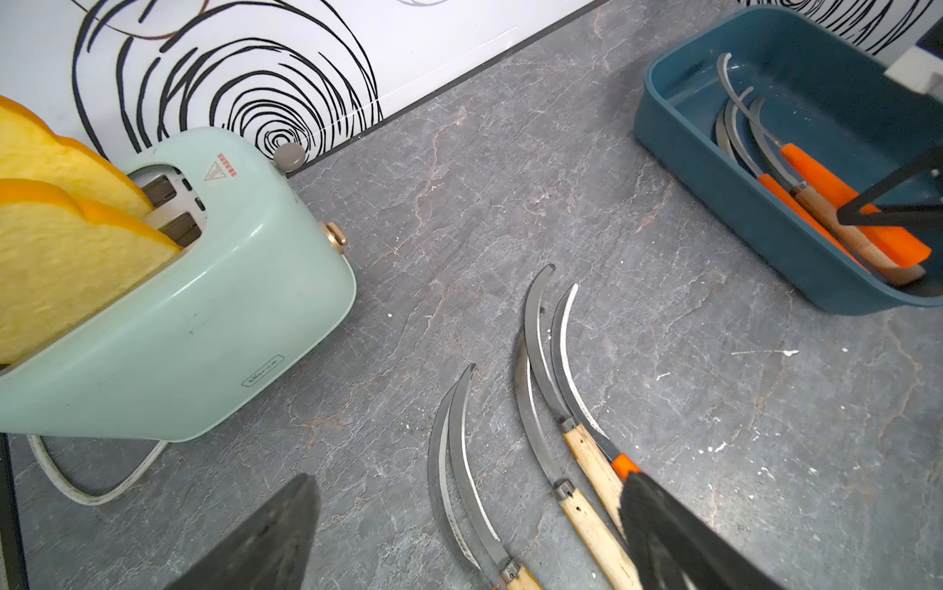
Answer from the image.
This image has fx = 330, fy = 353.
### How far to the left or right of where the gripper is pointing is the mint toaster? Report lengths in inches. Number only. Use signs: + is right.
-6.9

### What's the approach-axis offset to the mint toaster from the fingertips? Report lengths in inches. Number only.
5.1

